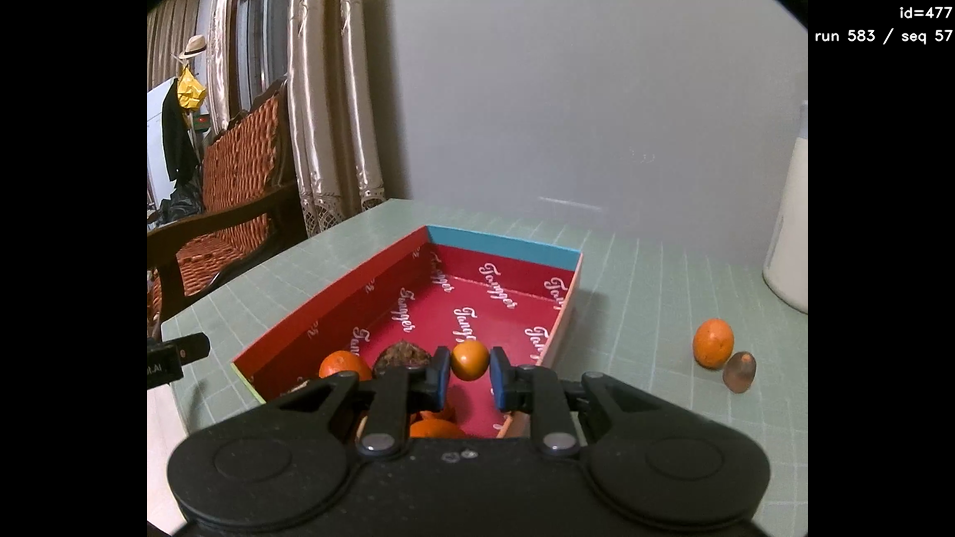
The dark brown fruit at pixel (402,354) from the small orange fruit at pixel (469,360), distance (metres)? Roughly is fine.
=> 0.09 m
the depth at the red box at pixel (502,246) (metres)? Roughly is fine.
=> 0.30 m
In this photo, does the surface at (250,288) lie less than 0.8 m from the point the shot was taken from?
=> yep
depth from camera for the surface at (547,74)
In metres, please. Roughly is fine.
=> 0.41 m
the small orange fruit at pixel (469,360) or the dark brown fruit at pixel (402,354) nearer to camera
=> the small orange fruit
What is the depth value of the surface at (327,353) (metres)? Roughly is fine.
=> 0.23 m
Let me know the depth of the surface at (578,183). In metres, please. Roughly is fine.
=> 0.48 m
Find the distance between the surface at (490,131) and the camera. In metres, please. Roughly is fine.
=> 0.52 m
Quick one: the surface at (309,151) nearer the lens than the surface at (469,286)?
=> nope
